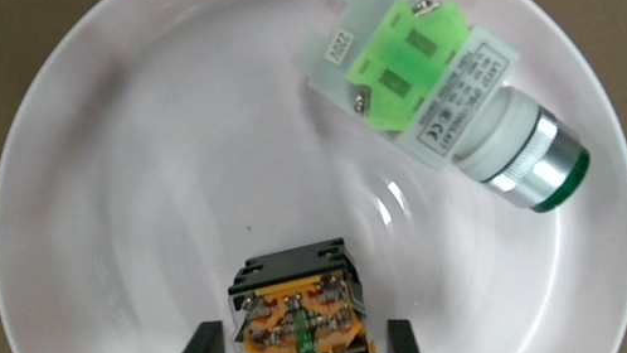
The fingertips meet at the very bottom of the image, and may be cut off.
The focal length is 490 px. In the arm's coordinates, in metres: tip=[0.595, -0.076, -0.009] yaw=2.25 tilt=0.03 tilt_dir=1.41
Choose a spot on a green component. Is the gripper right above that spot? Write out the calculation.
Green component: pixel (411, 49)
Where the gripper would land: (304, 343)
Offset right in the picture ~ 0.029 m
Offset up in the picture ~ 0.093 m
Picture right, in the arm's axes = (cos(yaw), sin(yaw)) = (cos(2.25), sin(2.25)) = (-0.628, 0.778)
Picture up, in the arm's axes = (-sin(yaw), cos(yaw)) = (-0.778, -0.628)
Move = offset right * picture right + offset up * picture up = 0.029 * (-0.628, 0.778) + 0.093 * (-0.778, -0.628) = (-0.091, -0.036) m
Target = tip + move = (0.595, -0.076) + (-0.091, -0.036) = (0.504, -0.112) m
Distance to move = sqrt((-0.091)**2 + (-0.036)**2) = 0.098 m
Lined up (within 0.02 m)? 0.098 >= 0.02, so no
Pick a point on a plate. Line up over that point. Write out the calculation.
Plate: pixel (173, 151)
Where the gripper would land: (304, 343)
Offset right in the picture ~ -0.039 m
Offset up in the picture ~ 0.066 m
Picture right, in the arm's axes = (cos(yaw), sin(yaw)) = (cos(2.25), sin(2.25)) = (-0.628, 0.778)
Picture up, in the arm's axes = (-sin(yaw), cos(yaw)) = (-0.778, -0.628)
Move = offset right * picture right + offset up * picture up = -0.039 * (-0.628, 0.778) + 0.066 * (-0.778, -0.628) = (-0.027, -0.072) m
Target = tip + move = (0.595, -0.076) + (-0.027, -0.072) = (0.568, -0.148) m
Distance to move = sqrt((-0.027)**2 + (-0.072)**2) = 0.077 m
Already lined up (within 0.02 m)? 0.077 >= 0.02, so no
